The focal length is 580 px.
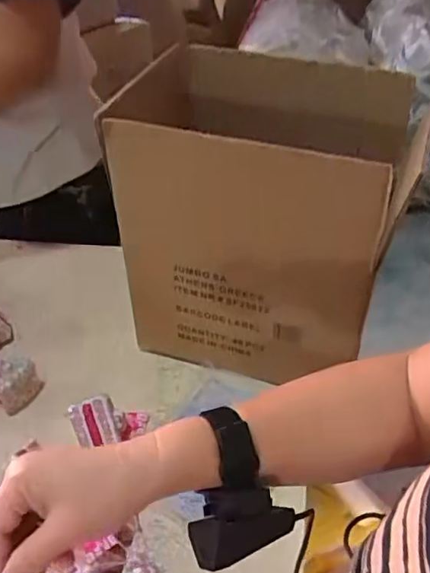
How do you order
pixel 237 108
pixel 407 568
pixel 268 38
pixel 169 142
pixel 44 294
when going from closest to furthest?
pixel 407 568, pixel 169 142, pixel 237 108, pixel 44 294, pixel 268 38

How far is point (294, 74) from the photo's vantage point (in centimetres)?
80.3

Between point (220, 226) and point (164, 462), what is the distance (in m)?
0.384

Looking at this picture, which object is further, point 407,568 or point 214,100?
point 214,100

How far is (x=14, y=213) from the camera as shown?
1.064 metres

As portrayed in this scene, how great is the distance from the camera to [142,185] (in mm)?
666

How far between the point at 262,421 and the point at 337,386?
61mm

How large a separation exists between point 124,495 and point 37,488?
2.04 inches

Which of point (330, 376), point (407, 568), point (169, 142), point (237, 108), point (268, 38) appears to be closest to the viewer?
point (407, 568)

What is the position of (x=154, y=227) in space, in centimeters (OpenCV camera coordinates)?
(-7.3, -6.9, 71.3)

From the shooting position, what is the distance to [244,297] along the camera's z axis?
2.441 feet

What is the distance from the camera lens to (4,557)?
0.341 m

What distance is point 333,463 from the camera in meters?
0.391

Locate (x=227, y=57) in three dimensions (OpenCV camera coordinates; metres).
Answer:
(0.018, -0.305, 0.820)

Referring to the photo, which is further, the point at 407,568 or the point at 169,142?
the point at 169,142

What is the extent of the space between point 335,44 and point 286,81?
78.84 inches

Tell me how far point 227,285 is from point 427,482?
494 mm

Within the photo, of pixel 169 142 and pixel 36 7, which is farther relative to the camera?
pixel 36 7

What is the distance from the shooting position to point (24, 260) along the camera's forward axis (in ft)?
3.515

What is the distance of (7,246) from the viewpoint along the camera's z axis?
3.618ft

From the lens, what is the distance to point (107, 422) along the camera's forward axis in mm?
726

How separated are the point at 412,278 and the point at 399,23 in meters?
1.076

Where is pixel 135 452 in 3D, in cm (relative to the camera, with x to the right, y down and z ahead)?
(-5.1, 10.6, 36.2)
